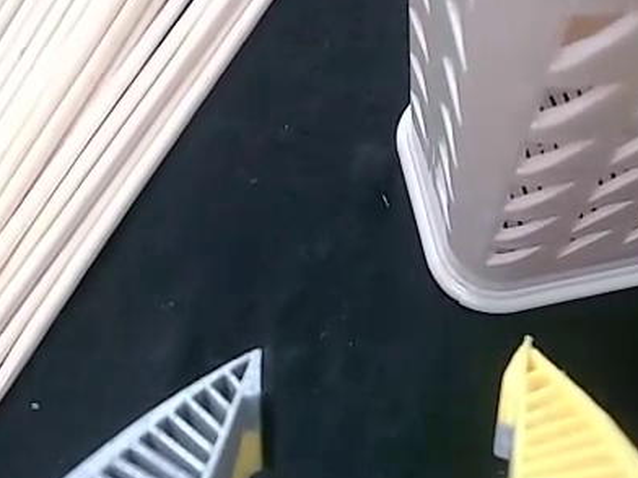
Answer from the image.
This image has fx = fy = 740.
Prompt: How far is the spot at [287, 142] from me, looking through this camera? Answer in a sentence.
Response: The camera sees the spot at [287, 142] at a depth of 22.6 centimeters.

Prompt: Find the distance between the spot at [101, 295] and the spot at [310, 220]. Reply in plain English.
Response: Straight-line distance, the spot at [101, 295] to the spot at [310, 220]: 6.4 centimeters.

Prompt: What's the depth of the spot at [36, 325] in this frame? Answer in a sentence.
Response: The z-distance from the camera to the spot at [36, 325] is 21.1 centimeters.

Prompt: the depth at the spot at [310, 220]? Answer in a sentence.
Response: As far as I can tell, the spot at [310, 220] is 21.5 centimeters from the camera.

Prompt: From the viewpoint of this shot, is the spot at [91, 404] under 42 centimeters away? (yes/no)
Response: Yes.

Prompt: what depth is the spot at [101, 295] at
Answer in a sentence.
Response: Relative to the camera, the spot at [101, 295] sits at a depth of 21.3 centimeters.

